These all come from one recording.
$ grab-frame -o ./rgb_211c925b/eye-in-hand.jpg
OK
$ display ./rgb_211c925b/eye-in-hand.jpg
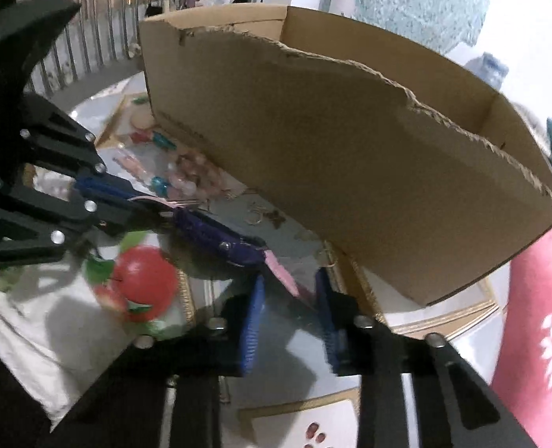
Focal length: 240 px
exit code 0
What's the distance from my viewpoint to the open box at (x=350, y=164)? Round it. 10 cm
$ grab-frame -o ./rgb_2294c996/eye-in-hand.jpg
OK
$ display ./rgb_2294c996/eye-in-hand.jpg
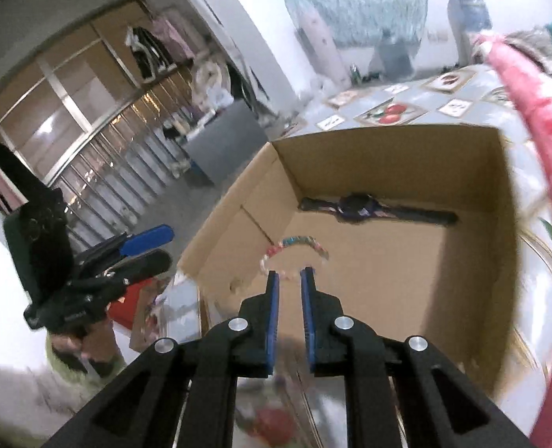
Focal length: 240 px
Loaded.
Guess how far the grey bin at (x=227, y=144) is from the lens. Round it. 166 cm
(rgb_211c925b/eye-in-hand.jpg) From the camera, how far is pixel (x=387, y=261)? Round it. 13 cm
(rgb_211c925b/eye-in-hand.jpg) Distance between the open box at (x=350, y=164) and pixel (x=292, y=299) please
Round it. 8 cm
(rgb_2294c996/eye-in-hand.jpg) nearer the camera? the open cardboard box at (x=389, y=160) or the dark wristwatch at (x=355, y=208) The open cardboard box
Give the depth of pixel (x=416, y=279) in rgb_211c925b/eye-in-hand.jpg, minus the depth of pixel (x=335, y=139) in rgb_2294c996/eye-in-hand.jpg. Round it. -15 cm
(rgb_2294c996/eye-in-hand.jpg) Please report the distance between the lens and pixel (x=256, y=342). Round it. 8 cm
